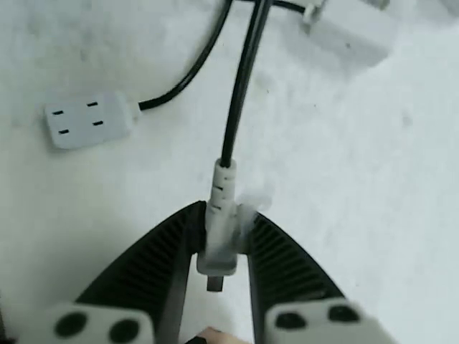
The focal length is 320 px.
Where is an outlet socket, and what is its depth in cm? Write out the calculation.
Pixel: (90, 119)
Endpoints: (48, 127), (138, 110)
Apparent span = sqrt((138 - 48)**2 + (127 - 110)**2) = 92 px
True span ~ 5.9 cm
Distance from the camera = focal length * true span / apparent span = 320 * 5.9 / 92 = 20.5 cm
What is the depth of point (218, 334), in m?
0.23
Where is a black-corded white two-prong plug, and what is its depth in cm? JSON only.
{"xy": [219, 244], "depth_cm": 12.7}
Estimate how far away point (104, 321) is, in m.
0.07
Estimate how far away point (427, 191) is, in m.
0.22
